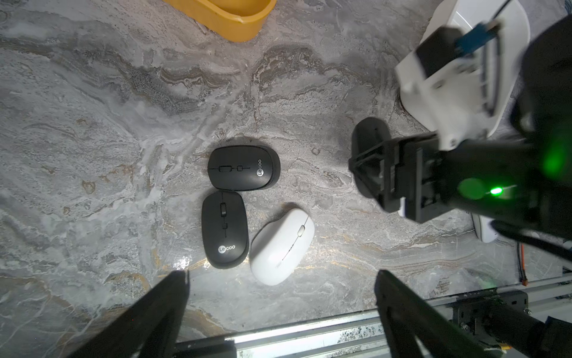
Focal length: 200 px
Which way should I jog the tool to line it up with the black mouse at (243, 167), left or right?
left
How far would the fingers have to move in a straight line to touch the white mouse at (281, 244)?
18.0 cm
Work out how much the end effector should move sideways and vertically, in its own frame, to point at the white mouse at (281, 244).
left by 0.2 cm and down by 11.7 cm
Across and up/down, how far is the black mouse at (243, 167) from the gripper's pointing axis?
left by 5.1 cm and down by 2.5 cm
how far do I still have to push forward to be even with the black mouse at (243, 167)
17.2 cm
